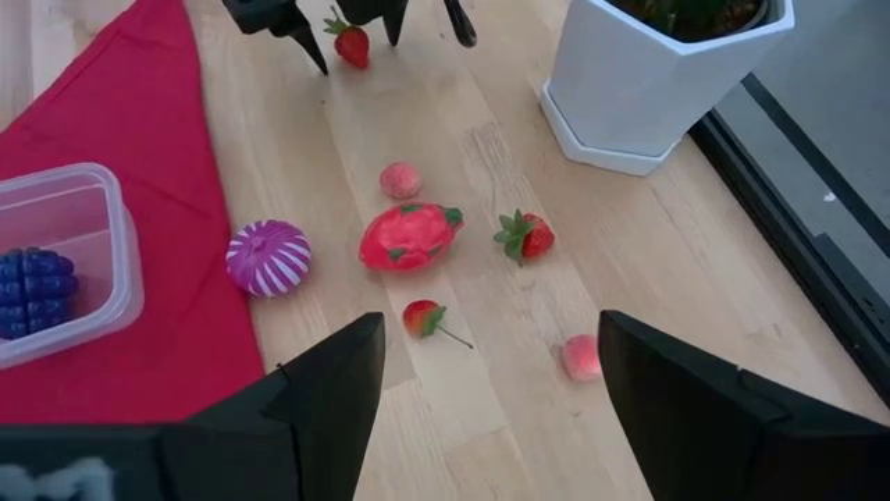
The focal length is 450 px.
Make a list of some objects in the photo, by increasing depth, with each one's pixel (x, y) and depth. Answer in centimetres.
blue grape bunch: [38, 287], 28.5 cm
purple striped ball: [270, 258], 29.8 cm
white plant pot: [620, 93], 30.2 cm
red dragon fruit toy: [406, 237], 30.7 cm
red strawberry: [422, 317], 31.1 cm
clear plastic container: [78, 212], 32.2 cm
red strawberry: [524, 237], 32.8 cm
pink lychee: [399, 180], 34.9 cm
white pot saucer: [629, 163], 36.8 cm
red cloth: [131, 103], 38.8 cm
red strawberry: [352, 45], 40.1 cm

